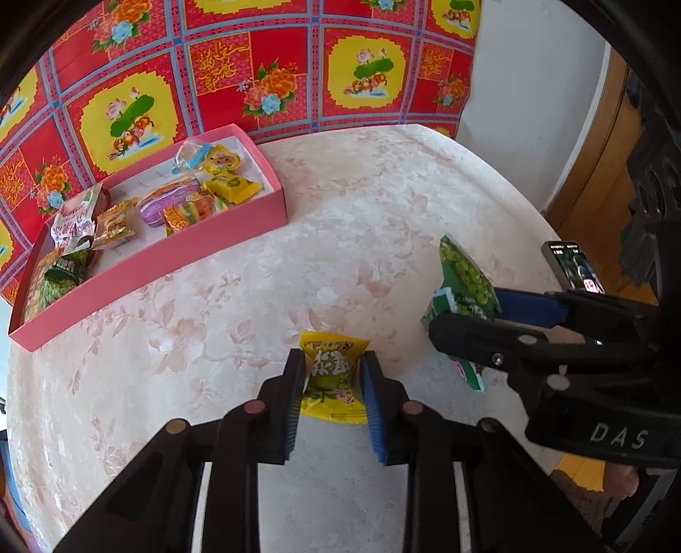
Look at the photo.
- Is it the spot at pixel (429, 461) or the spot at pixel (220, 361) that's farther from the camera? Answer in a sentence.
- That's the spot at pixel (220, 361).
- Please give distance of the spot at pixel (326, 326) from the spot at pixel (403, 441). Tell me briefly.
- 81 millimeters or so.
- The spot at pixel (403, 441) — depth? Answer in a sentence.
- I'd estimate 67 millimeters.
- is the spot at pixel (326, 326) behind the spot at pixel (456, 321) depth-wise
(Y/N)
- Y
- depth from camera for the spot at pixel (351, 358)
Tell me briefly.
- Maybe 114 millimeters.
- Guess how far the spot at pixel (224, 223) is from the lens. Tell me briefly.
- Around 152 millimeters.
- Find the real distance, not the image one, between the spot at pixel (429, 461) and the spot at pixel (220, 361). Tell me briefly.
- 111 millimeters or so.
